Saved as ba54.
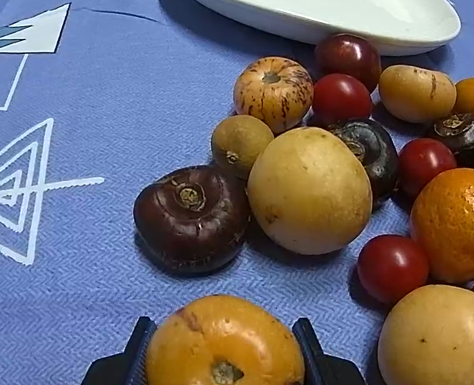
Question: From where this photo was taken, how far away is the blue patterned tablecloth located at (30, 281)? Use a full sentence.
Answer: The camera is separated from the blue patterned tablecloth located at (30, 281) by 5.0 in.

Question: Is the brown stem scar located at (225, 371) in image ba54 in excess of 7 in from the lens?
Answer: No.

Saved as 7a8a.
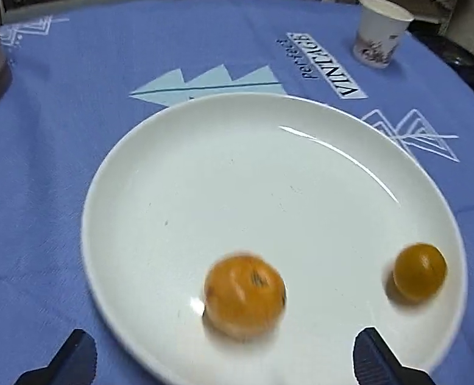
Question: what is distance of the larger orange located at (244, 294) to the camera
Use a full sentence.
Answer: In camera coordinates, the larger orange located at (244, 294) has a depth of 7.2 in.

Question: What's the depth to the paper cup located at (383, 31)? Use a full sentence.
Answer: The camera is separated from the paper cup located at (383, 31) by 16.8 in.

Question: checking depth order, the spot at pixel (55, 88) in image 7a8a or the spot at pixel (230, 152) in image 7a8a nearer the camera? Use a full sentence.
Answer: Depth-wise, of the spot at pixel (55, 88) in image 7a8a and the spot at pixel (230, 152) in image 7a8a, the nearer is the spot at pixel (230, 152) in image 7a8a.

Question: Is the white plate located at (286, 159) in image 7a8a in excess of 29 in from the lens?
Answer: No.

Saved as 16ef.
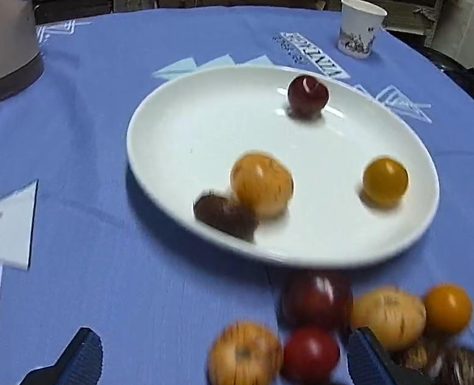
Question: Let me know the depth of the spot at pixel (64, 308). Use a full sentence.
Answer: Seen from the camera, the spot at pixel (64, 308) lies at a depth of 8.2 in.

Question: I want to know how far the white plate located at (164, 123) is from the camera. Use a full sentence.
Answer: Judging by eye, the white plate located at (164, 123) is 12.7 in from the camera.

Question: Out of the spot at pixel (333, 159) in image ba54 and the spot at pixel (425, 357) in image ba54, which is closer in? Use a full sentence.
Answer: Measured from the camera, the closer of the spot at pixel (333, 159) in image ba54 and the spot at pixel (425, 357) in image ba54 is the spot at pixel (425, 357) in image ba54.

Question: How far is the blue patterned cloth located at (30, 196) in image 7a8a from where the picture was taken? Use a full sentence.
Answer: The blue patterned cloth located at (30, 196) in image 7a8a appears at a camera distance of 10.5 in.

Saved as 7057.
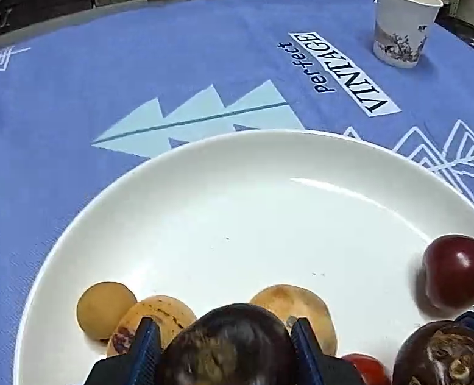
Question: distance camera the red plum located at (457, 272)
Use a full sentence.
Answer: The z-distance from the camera to the red plum located at (457, 272) is 6.1 in.

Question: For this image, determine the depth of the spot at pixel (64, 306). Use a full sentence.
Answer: The spot at pixel (64, 306) sits 6.2 in from the camera.

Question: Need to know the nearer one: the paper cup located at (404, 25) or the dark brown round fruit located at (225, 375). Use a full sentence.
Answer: In this photo, of the paper cup located at (404, 25) and the dark brown round fruit located at (225, 375), the one closer to the camera is the dark brown round fruit.

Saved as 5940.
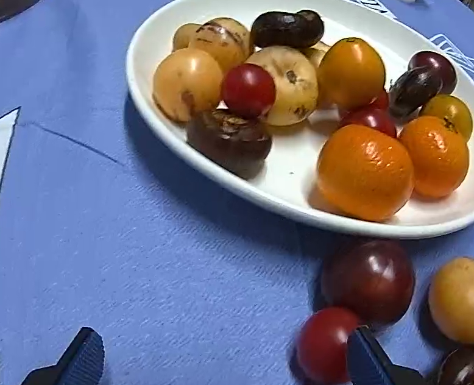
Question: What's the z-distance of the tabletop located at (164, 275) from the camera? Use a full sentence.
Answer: The camera sees the tabletop located at (164, 275) at a depth of 6.5 in.

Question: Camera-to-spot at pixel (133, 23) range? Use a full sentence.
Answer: Seen from the camera, the spot at pixel (133, 23) lies at a depth of 12.1 in.

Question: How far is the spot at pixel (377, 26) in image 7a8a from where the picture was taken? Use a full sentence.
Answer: The spot at pixel (377, 26) in image 7a8a has a depth from the camera of 16.7 in.

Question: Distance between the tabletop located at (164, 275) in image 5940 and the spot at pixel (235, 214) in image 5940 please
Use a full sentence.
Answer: The actual distance between the tabletop located at (164, 275) in image 5940 and the spot at pixel (235, 214) in image 5940 is close to 1.9 in.

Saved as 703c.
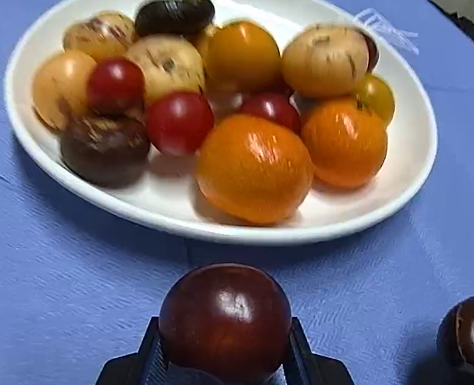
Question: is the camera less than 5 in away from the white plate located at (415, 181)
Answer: No.

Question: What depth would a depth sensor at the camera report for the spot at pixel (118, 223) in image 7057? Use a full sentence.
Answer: The camera sees the spot at pixel (118, 223) in image 7057 at a depth of 7.5 in.

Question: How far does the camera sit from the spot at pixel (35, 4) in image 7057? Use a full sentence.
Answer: The depth of the spot at pixel (35, 4) in image 7057 is 39.3 in.

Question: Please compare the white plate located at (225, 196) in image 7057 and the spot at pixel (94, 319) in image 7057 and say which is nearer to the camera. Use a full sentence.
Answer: Between the white plate located at (225, 196) in image 7057 and the spot at pixel (94, 319) in image 7057, the one that comes first in depth is the spot at pixel (94, 319) in image 7057.

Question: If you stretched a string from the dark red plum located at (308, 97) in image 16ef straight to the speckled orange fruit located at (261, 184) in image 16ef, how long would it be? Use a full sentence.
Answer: Measured in 3D, the distance from the dark red plum located at (308, 97) in image 16ef to the speckled orange fruit located at (261, 184) in image 16ef is 6.1 in.

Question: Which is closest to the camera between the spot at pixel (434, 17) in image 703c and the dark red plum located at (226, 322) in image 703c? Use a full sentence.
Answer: Comparing how far the spot at pixel (434, 17) in image 703c and the dark red plum located at (226, 322) in image 703c are from the camera, the nearer is the dark red plum located at (226, 322) in image 703c.

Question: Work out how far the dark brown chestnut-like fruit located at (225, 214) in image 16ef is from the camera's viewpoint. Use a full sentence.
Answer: Seen from the camera, the dark brown chestnut-like fruit located at (225, 214) in image 16ef lies at a depth of 8.7 in.

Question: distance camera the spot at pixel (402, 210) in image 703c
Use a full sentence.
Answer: The camera is separated from the spot at pixel (402, 210) in image 703c by 7.9 in.

